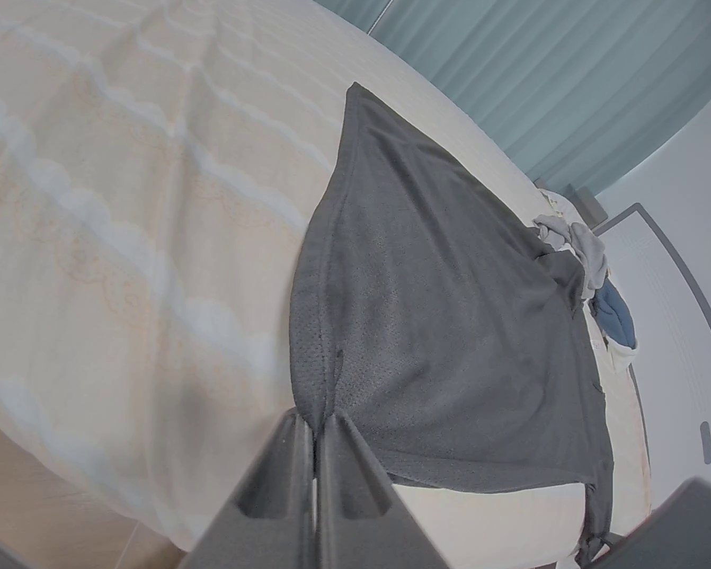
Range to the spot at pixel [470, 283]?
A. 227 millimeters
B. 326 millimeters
A. 227 millimeters
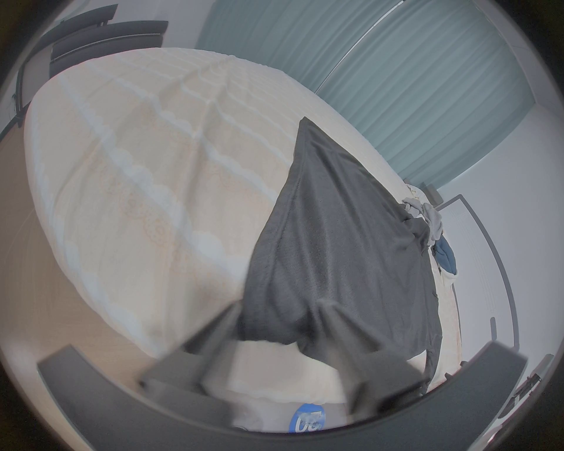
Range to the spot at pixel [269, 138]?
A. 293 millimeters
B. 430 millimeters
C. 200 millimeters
C. 200 millimeters
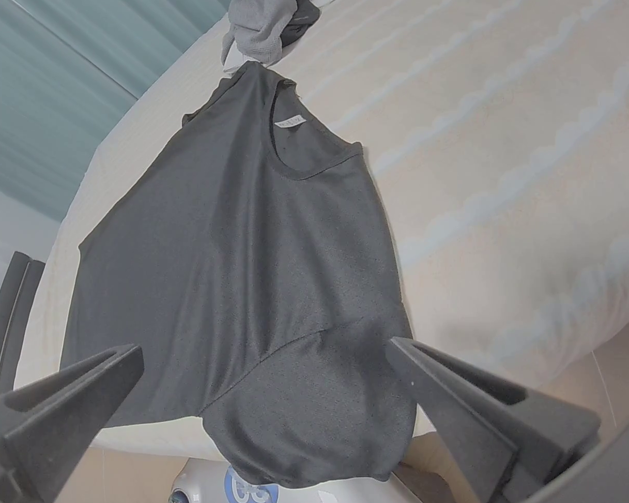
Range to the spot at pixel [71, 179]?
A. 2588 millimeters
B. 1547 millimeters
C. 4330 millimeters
B. 1547 millimeters
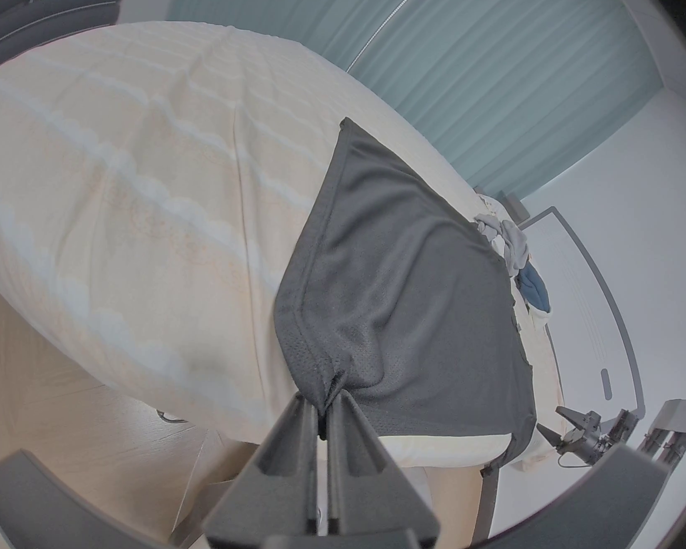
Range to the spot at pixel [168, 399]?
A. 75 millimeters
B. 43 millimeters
A. 75 millimeters
